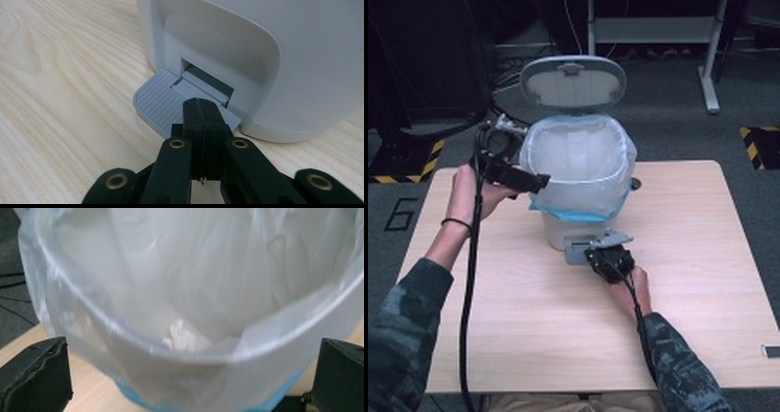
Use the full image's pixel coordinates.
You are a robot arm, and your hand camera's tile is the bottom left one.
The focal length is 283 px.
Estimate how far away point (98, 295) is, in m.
0.158
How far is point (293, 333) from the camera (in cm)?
13.0
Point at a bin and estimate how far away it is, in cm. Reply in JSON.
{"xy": [201, 376], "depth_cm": 13.5}
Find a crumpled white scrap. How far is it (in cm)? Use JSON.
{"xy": [186, 337], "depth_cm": 38.7}
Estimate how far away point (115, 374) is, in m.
0.172
